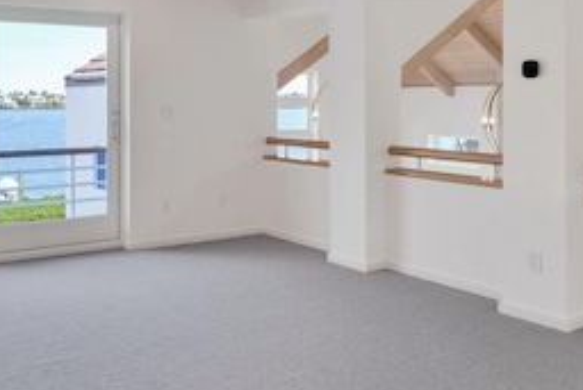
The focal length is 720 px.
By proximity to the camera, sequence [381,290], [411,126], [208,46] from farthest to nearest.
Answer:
1. [411,126]
2. [208,46]
3. [381,290]

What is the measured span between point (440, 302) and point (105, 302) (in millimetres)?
2110

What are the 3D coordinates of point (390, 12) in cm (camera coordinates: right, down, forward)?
(73, -139, 547)

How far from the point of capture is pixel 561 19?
4.14m

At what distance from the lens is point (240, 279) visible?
5199 millimetres

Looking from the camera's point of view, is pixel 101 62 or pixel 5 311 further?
pixel 101 62

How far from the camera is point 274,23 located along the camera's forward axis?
6790mm

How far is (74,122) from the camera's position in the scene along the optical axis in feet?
19.0

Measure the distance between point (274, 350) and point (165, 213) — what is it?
2692 mm

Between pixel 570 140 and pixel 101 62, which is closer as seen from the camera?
pixel 570 140

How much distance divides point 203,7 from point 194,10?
98 mm

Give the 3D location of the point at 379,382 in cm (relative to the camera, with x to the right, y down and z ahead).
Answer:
(37, 82, 347)

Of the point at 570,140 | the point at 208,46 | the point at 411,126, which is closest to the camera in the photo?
the point at 570,140

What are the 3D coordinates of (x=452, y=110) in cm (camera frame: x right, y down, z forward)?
(205, -113, 972)

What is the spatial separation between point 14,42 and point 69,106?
0.68 meters

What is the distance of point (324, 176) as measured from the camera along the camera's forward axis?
6310 mm

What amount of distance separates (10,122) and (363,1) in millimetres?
2862

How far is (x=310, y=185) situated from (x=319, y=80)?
3412 millimetres

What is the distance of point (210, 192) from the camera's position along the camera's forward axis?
6509 millimetres

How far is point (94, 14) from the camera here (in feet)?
18.8

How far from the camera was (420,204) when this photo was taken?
540cm

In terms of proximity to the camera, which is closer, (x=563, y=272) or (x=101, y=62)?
(x=563, y=272)

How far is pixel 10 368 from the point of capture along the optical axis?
341 centimetres
